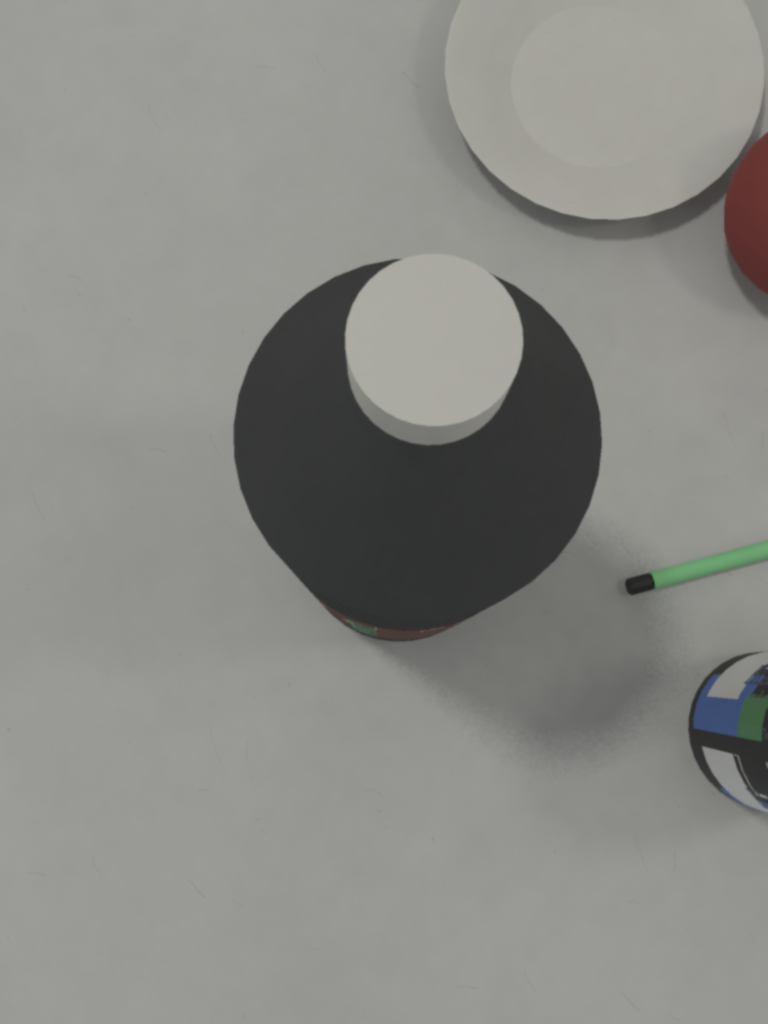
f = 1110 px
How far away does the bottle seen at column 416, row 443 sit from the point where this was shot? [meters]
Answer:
0.201 m.
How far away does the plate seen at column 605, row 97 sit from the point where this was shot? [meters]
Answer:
0.521 m.
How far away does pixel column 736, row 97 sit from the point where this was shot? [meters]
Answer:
0.508 m.
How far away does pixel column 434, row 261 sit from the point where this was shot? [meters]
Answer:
0.189 m.
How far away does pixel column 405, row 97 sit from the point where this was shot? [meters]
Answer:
0.525 m.
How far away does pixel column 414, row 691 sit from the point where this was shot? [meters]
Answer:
0.487 m.
